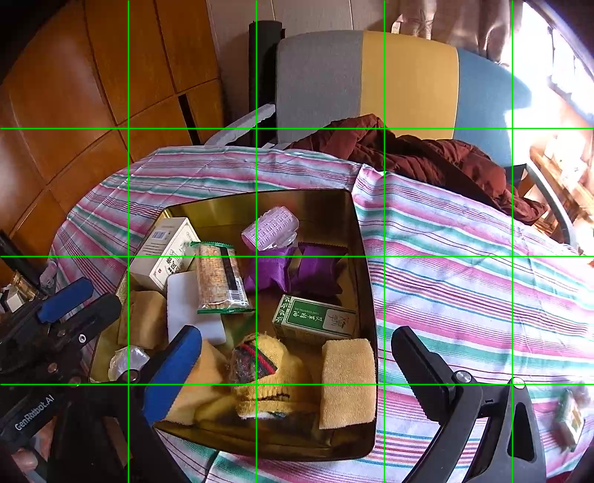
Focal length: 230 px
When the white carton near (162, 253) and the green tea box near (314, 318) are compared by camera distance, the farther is the white carton.
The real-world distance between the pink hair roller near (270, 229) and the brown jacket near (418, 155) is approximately 0.407 m.
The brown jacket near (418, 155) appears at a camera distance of 0.431 m.
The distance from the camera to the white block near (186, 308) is 0.214 m.
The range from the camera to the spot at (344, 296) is 0.237 m.
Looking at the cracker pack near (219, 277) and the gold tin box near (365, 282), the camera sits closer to the gold tin box.
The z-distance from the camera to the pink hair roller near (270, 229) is 0.269 m.
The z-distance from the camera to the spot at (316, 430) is 0.158 m.
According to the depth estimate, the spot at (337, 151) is 0.493 m from the camera.
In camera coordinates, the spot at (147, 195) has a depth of 0.447 m.
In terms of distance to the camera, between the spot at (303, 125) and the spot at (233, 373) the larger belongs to the spot at (303, 125).
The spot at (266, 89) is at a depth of 0.857 m.
